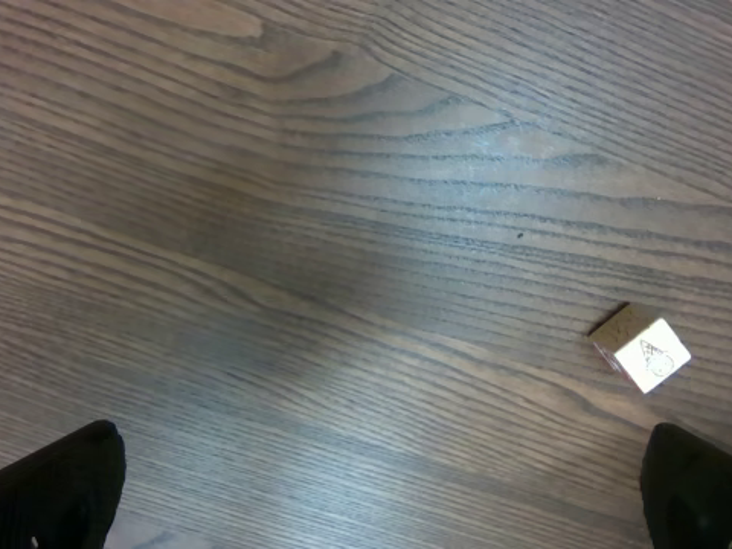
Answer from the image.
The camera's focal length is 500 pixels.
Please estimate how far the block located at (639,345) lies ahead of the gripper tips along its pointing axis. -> 13.7 centimeters
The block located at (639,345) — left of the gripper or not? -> nope
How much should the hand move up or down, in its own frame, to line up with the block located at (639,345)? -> down 6.8 centimeters
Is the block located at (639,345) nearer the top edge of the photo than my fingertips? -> yep
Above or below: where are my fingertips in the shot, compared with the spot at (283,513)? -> above
